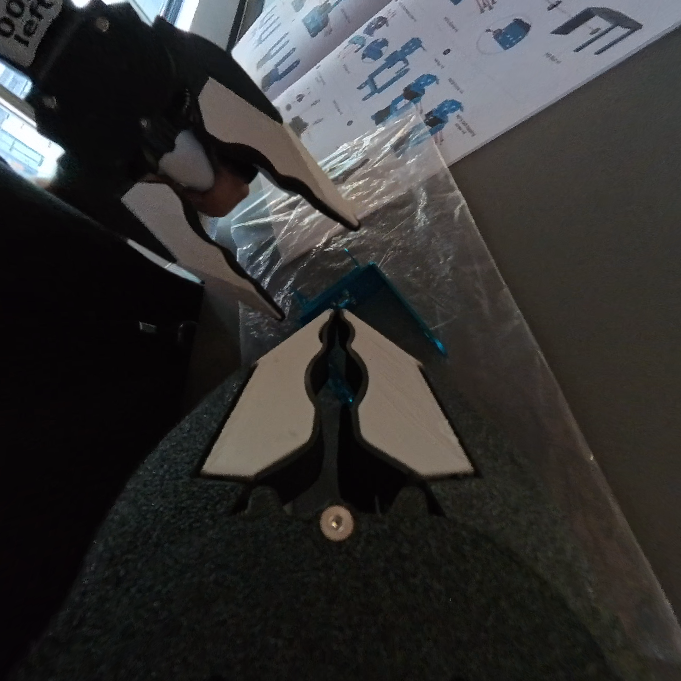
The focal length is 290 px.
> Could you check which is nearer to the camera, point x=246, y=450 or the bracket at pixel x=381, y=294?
point x=246, y=450
